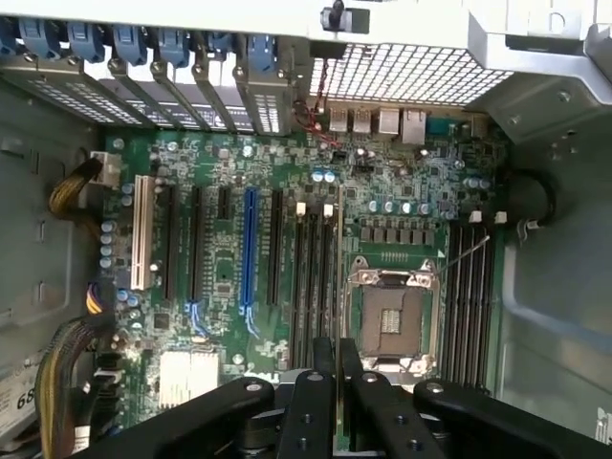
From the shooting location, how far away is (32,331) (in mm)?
229

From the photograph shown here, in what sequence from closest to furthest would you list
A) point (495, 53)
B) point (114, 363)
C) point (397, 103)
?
point (495, 53) → point (397, 103) → point (114, 363)

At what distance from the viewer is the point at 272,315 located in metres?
0.299

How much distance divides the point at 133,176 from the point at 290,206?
0.407ft

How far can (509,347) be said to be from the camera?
29.7cm

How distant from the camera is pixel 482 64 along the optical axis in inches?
6.46

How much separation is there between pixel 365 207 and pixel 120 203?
192mm

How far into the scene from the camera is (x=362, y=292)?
300 mm

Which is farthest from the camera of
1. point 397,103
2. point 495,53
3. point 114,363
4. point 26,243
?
point 114,363

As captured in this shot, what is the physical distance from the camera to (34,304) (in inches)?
8.98

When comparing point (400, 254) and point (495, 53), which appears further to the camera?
point (400, 254)

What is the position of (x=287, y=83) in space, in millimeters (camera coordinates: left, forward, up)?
(9, 187, 75)

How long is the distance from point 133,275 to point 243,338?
0.096m

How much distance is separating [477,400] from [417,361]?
0.731 feet

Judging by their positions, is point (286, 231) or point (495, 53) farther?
point (286, 231)

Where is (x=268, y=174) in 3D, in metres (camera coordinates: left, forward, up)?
(0.029, 0.296, 0.047)

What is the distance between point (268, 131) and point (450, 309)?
201 mm

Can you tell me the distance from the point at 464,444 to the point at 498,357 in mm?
247

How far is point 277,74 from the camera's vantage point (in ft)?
0.610

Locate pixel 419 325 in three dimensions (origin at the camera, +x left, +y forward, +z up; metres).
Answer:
(-0.092, 0.303, -0.074)

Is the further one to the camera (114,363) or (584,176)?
(114,363)

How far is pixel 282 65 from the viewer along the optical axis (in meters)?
0.185

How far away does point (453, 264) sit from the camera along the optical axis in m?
0.302
